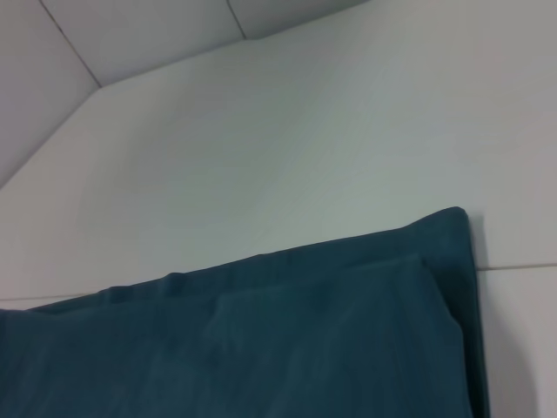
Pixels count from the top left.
3D dist the surface at column 231, row 387 to the surface at column 238, row 192 = 255 mm.
distance camera to the surface at column 435, row 113 = 537 mm.
depth to the surface at column 515, row 374 = 305 mm.
line length the surface at column 515, row 374 to the surface at column 498, row 41 = 416 mm.
more distant of the surface at column 296, row 227 / the surface at column 98, row 231 = The surface at column 98, row 231.
less depth (the surface at column 231, row 387 vs the surface at column 238, row 192) = The surface at column 231, row 387.
the surface at column 98, row 231 ↔ the surface at column 296, row 227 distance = 295 mm.
